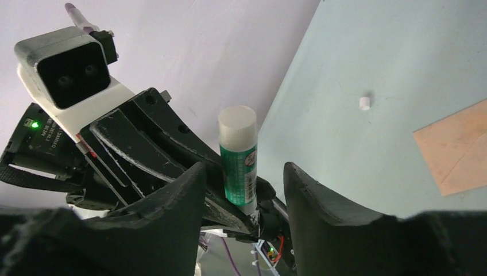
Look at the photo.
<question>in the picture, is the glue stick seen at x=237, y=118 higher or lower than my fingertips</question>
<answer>The glue stick seen at x=237, y=118 is higher in the picture.</answer>
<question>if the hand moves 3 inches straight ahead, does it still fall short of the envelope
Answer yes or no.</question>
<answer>yes</answer>
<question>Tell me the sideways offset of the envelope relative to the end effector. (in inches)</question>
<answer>12.2 inches to the right, more or less.</answer>
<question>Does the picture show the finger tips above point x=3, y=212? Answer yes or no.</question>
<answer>Yes.</answer>
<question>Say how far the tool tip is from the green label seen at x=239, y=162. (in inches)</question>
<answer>0.8 inches.</answer>
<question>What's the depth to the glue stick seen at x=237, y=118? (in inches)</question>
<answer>I'd say 4.7 inches.</answer>
